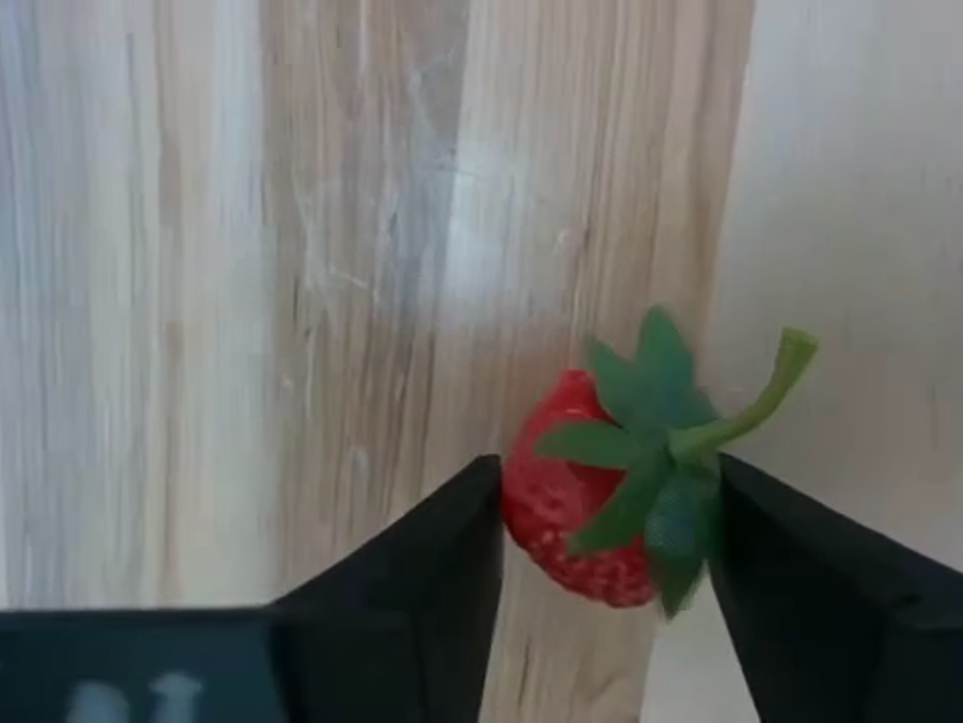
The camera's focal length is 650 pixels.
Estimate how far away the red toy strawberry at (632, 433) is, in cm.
9.5
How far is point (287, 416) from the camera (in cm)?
11.8
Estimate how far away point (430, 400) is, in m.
0.11
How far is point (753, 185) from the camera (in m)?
0.10
